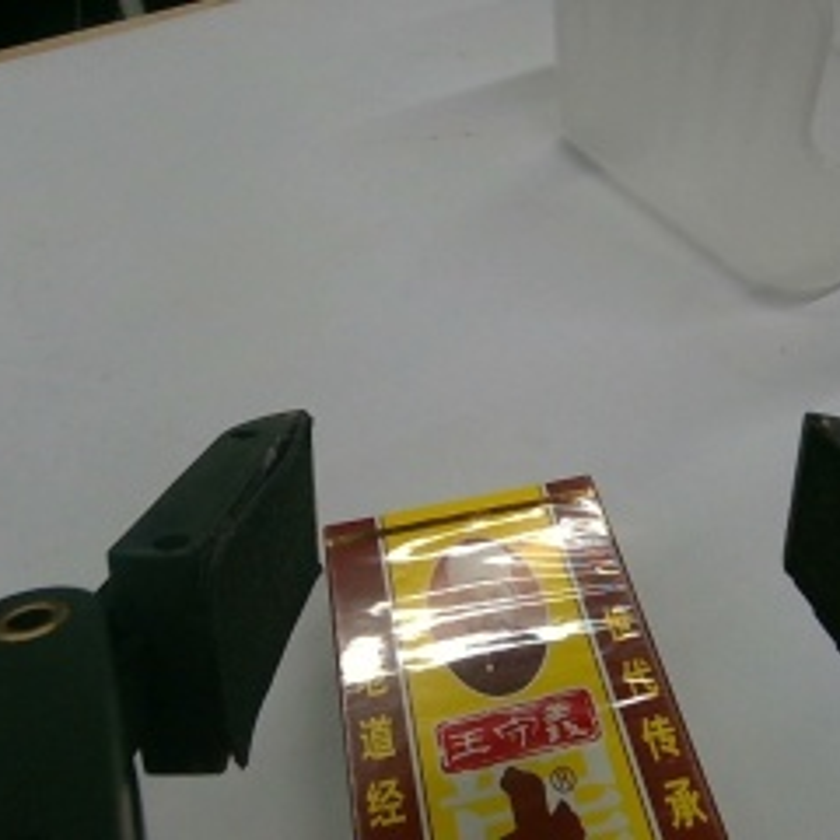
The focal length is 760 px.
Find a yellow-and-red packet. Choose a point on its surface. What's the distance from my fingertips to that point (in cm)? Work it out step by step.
Where the fingertips would meet: pixel (544, 470), depth ≈ 11.4 cm
Yellow-and-red packet: pixel (519, 743), depth ≈ 13.0 cm
Ahead = object depth − fingertip depth = 13.0 − 11.4 = 1.6 cm
Right of the fingertips ≈ -0.3 cm
Down from the fingertips ≈ 4.8 cm
Distance = √(ahead² + right² + down²) = √(1.6² + (-0.3)² + 4.8²) = 5.1 cm
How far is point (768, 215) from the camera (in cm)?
21.8
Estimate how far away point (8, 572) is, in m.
0.18
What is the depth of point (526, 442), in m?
0.20
